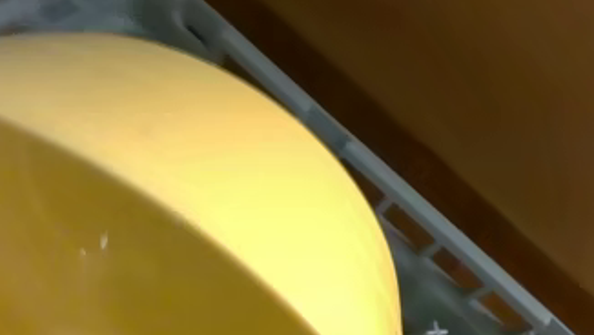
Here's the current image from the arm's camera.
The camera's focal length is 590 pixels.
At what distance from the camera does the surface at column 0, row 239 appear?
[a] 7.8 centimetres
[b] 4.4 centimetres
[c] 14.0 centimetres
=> [c]
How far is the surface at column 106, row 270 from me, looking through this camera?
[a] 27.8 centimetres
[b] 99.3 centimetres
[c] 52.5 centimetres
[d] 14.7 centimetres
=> [d]
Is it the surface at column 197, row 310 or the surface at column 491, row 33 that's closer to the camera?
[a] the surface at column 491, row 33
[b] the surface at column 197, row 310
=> [b]
